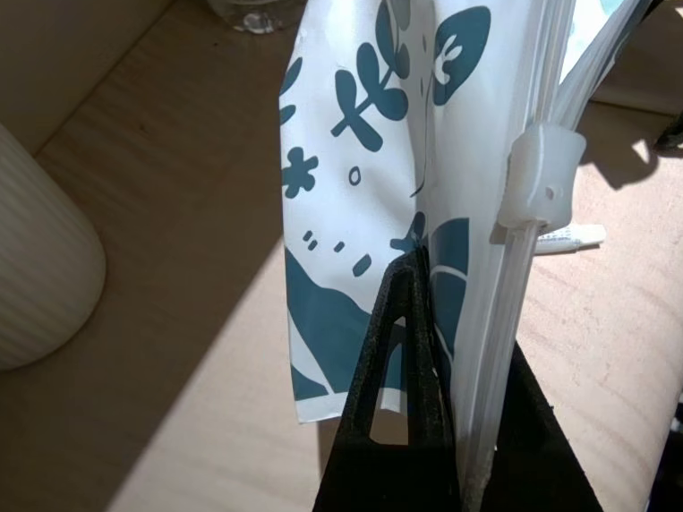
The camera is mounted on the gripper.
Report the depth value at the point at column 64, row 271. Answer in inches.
10.0 in
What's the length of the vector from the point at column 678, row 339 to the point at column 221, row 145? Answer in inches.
9.9 in
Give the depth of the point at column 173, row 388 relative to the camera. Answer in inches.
10.2 in
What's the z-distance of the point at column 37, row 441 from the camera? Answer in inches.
9.8 in
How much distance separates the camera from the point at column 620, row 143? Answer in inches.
12.2 in
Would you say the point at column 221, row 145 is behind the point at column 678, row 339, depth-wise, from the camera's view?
Yep
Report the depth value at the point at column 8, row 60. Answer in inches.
11.5 in
